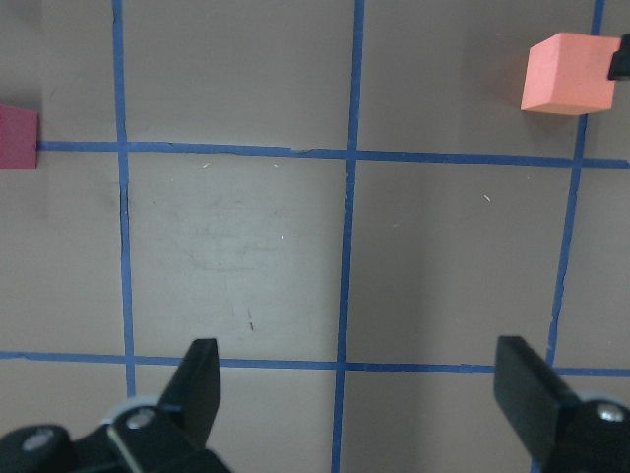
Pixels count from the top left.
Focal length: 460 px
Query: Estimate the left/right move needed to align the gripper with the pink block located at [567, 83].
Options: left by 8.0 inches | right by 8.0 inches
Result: right by 8.0 inches
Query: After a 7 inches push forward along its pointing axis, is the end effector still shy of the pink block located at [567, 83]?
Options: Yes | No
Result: Yes
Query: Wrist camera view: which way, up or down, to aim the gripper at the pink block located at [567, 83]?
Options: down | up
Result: up
